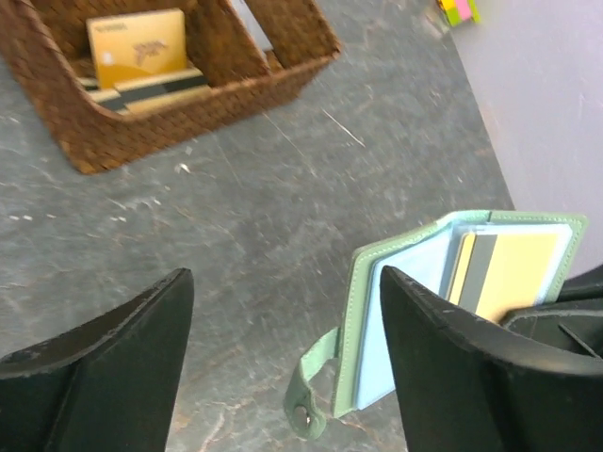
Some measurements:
Q: For the spot at pixel (184, 26) and the spot at pixel (71, 395), which is farther from the camera?
A) the spot at pixel (71, 395)
B) the spot at pixel (184, 26)
A: B
Q: How far away does the spot at pixel (378, 253) sit from the point where this was shot?
A) 19 cm
B) 29 cm
A: A
Q: how far is it the spot at pixel (17, 104) to the spot at pixel (184, 26)
A) 15 cm
B) 9 cm
C) 5 cm
D) 25 cm
A: A
Q: Could you check which is nearer to the camera, the spot at pixel (448, 425) or the spot at pixel (484, 270)?
A) the spot at pixel (484, 270)
B) the spot at pixel (448, 425)
A: B
Q: closer to camera: the spot at pixel (531, 183) or the spot at pixel (17, 104)?
A) the spot at pixel (531, 183)
B) the spot at pixel (17, 104)
A: B
